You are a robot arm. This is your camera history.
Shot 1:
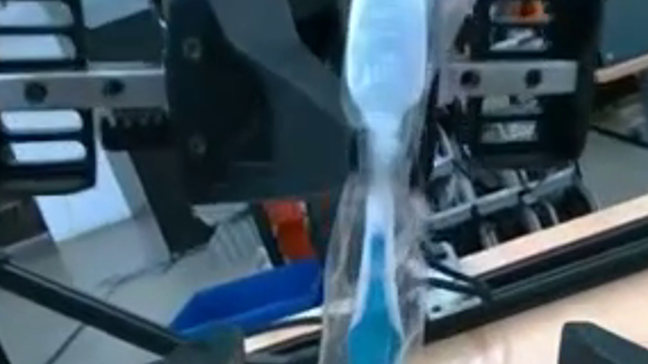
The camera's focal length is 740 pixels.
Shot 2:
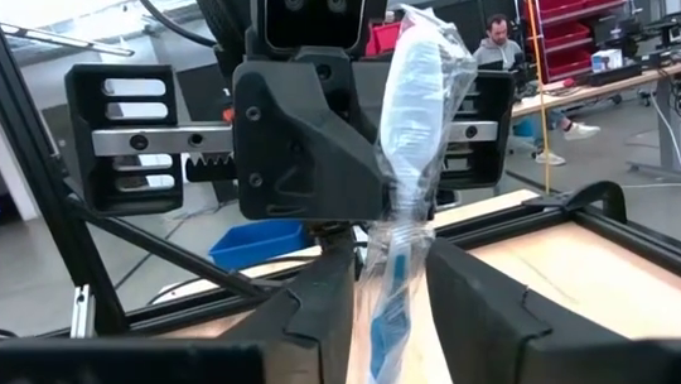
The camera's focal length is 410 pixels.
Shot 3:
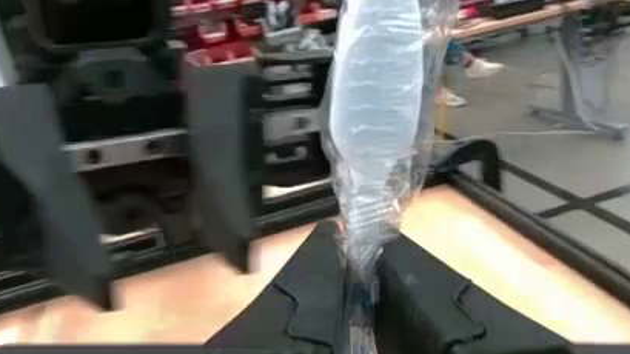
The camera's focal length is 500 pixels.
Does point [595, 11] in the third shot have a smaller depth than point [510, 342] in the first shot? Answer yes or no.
no
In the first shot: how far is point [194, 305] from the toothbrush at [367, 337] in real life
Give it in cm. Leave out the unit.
246.0
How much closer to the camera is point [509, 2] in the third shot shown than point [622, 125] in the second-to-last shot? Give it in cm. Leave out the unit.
131.9
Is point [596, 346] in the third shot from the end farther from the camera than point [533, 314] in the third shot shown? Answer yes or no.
no
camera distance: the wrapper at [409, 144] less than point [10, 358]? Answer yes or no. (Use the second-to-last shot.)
no
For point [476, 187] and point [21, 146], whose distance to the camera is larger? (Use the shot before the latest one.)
point [21, 146]
